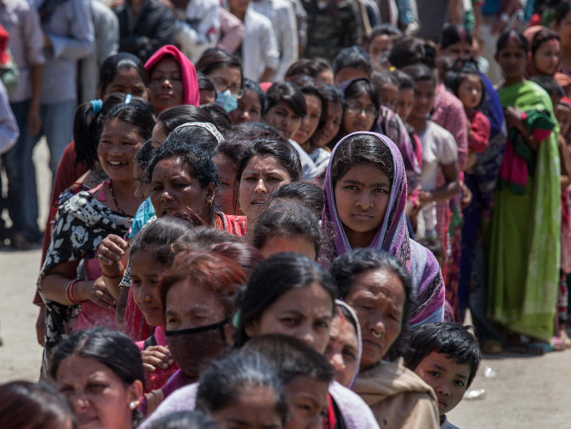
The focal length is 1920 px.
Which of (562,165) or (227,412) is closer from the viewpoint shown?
(227,412)

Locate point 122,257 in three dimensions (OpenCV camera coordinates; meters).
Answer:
(-0.60, 0.16, 7.10)

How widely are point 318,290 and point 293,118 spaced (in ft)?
20.5

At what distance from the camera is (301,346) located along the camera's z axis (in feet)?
14.6

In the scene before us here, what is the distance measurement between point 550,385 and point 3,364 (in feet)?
12.3

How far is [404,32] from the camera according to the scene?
74.7 feet

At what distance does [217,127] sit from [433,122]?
454 centimetres

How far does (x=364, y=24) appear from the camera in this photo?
839 inches

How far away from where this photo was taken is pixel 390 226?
7014mm

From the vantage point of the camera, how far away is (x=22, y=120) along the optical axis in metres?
17.6

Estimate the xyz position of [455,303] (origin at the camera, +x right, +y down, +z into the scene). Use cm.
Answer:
(121, 63, 1365)

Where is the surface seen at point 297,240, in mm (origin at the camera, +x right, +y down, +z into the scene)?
(40, 87, 6317)

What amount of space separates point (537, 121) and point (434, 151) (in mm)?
1635

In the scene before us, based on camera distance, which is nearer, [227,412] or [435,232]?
[227,412]

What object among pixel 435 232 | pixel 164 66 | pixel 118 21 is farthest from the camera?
pixel 118 21

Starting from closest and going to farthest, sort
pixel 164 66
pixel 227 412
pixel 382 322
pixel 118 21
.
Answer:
pixel 227 412 → pixel 382 322 → pixel 164 66 → pixel 118 21

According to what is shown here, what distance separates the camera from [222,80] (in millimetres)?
11740

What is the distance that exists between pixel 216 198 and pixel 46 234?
5.60ft

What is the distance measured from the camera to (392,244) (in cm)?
692

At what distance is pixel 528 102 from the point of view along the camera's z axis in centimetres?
1438

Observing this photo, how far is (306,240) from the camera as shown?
6.39 meters

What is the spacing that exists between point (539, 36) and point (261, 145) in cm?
754
